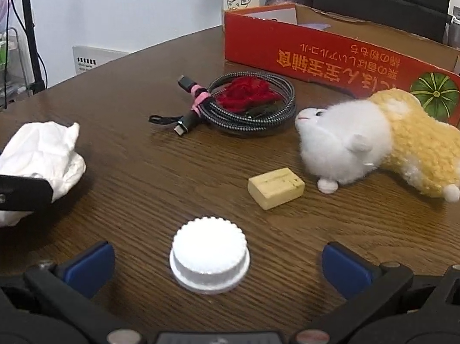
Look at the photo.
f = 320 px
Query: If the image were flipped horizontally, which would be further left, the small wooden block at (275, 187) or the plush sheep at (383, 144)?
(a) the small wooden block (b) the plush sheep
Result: b
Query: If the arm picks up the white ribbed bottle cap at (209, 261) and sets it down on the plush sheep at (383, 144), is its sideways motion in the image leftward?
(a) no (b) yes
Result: a
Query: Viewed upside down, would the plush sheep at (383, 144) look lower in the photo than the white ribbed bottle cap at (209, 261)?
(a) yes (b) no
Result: a
